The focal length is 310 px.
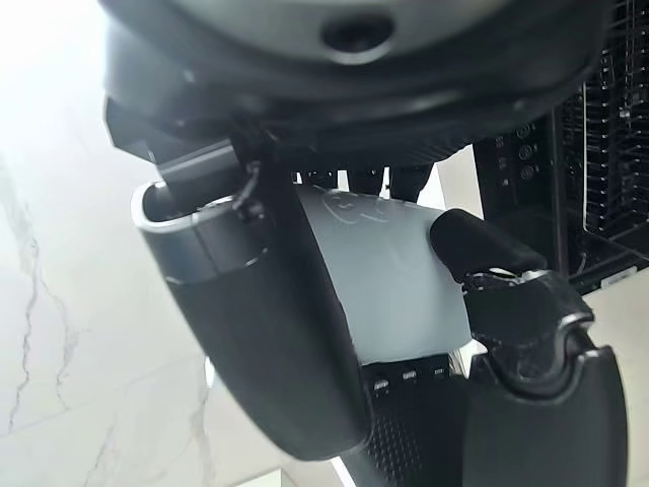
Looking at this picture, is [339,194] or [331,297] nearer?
[331,297]

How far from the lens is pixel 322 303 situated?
7.4 centimetres

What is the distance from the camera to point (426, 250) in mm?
114

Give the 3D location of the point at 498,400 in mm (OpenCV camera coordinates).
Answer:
(49, 41, 86)

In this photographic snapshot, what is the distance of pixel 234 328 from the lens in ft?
0.223

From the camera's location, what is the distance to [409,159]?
0.078m

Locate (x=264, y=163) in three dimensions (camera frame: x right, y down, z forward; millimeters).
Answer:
(-12, -18, 62)

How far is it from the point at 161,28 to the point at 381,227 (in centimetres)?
8.4

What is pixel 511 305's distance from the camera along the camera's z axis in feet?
0.295

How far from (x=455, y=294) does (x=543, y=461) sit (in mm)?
55

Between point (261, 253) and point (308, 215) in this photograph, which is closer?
point (261, 253)

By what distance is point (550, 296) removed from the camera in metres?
0.082

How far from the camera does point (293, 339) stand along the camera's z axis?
7.1 cm

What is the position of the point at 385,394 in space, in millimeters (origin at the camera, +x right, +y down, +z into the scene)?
(25, 57, 124)

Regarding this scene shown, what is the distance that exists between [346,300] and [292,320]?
1.48 inches

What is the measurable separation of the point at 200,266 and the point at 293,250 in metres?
0.019

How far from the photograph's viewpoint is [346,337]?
0.264 ft

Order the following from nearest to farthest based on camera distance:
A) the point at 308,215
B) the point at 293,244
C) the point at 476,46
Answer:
the point at 476,46 → the point at 293,244 → the point at 308,215

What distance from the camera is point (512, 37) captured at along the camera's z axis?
43mm

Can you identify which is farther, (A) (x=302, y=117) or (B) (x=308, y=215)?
(B) (x=308, y=215)

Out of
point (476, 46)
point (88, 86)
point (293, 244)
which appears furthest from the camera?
point (88, 86)

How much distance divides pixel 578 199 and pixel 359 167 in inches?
16.79

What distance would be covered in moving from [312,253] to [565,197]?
42.5 cm
